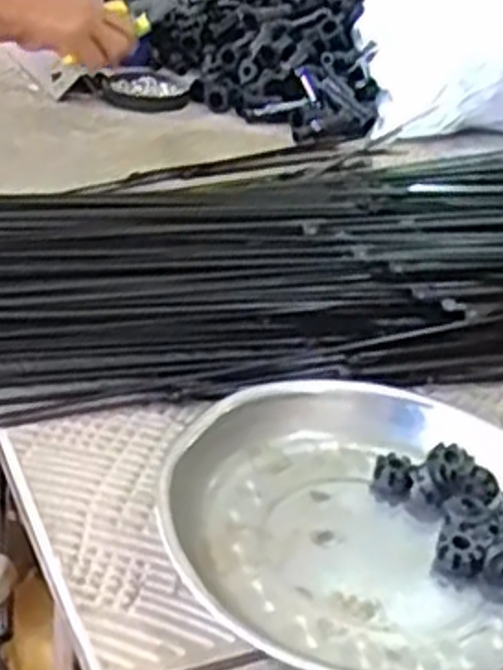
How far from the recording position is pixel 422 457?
518 mm

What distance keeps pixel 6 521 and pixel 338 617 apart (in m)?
1.15

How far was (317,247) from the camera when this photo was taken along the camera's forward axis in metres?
0.60

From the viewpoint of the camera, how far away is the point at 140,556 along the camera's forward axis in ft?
1.47

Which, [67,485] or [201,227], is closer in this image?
[67,485]

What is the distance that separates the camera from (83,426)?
1.719ft

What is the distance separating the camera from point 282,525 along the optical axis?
0.47m

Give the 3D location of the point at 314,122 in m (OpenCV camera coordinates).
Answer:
(0.060, -0.203, 0.976)

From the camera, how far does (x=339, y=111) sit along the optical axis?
3.237ft

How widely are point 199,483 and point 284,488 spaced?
0.157ft

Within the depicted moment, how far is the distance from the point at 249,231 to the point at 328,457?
6.27 inches

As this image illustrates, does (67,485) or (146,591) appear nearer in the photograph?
(146,591)

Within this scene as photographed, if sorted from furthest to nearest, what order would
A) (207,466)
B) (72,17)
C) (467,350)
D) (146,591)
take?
1. (72,17)
2. (467,350)
3. (207,466)
4. (146,591)

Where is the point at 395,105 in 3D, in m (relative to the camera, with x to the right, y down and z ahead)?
(0.142, -0.225, 1.006)

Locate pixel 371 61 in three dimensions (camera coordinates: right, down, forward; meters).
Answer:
(0.126, -0.286, 1.063)

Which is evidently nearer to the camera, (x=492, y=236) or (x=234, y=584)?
(x=234, y=584)

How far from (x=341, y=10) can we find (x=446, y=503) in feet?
2.51

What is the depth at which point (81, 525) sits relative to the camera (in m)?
0.46

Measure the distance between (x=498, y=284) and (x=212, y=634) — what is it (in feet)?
0.97

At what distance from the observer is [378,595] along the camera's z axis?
1.465 feet

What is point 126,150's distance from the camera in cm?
88.7

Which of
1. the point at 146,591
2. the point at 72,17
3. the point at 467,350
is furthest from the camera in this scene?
the point at 72,17

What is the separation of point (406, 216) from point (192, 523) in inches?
10.12
